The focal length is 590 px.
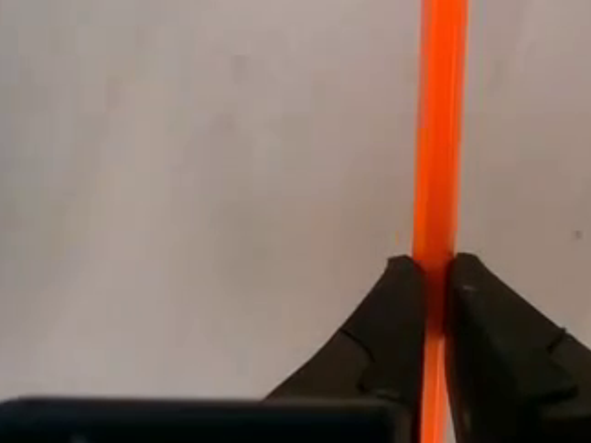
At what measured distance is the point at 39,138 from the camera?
174mm

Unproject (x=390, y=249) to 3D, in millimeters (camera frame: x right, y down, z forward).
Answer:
(27, 8, 163)

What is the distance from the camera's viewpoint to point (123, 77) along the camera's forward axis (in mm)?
169

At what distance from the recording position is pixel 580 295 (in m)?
0.157

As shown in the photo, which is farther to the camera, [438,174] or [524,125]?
[524,125]

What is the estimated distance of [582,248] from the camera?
0.509ft

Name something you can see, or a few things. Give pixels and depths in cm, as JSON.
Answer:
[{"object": "pale wooden table", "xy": [150, 125], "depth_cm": 16.9}]

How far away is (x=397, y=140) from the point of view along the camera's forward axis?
0.159m

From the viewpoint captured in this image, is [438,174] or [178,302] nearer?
[438,174]

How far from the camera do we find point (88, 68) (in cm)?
17.0

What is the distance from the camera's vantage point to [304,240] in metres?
0.167

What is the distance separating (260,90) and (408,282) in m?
0.089

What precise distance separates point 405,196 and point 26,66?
0.111 meters

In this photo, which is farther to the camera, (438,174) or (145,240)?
(145,240)

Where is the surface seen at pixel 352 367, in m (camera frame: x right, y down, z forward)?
(0.006, 0.016, 0.066)

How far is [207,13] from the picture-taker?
16.3 centimetres

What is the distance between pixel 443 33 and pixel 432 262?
1.49 inches

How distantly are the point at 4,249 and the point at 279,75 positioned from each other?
92mm
